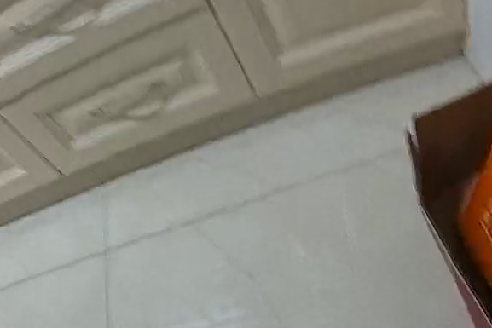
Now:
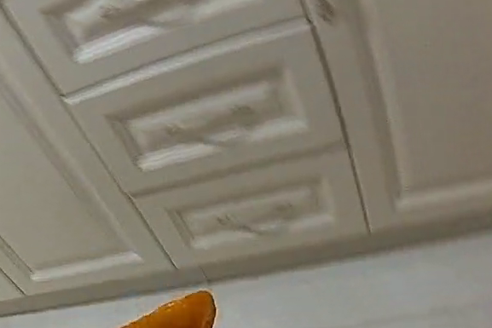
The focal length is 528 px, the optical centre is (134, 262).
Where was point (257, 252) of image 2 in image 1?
[143, 140]
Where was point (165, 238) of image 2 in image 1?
[43, 145]
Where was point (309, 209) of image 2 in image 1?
[186, 82]
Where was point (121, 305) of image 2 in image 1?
[20, 225]
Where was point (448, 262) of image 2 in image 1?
[351, 115]
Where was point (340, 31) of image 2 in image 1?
out of view
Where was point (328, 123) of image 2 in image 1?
out of view
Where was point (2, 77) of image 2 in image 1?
out of view
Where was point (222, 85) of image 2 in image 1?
out of view
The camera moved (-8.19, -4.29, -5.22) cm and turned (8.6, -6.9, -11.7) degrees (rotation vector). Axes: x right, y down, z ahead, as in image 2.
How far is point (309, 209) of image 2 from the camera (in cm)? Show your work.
Same point in image 1: (186, 82)
Lens distortion: too large to triangulate
Depth ≈ 92.2 cm
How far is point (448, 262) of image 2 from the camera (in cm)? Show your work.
Same point in image 1: (351, 115)
Lens distortion: too large to triangulate
Depth ≈ 90.1 cm
